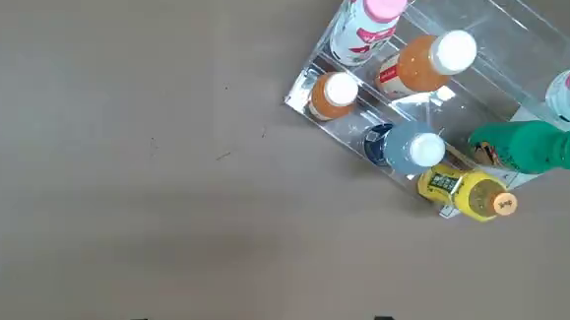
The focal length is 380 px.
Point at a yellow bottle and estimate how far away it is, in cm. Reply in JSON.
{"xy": [480, 197], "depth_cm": 48.4}
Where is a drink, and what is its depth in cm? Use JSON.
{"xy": [426, 62], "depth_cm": 38.4}
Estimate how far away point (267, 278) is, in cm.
69.4
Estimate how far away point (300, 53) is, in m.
0.641
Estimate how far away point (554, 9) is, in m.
0.632
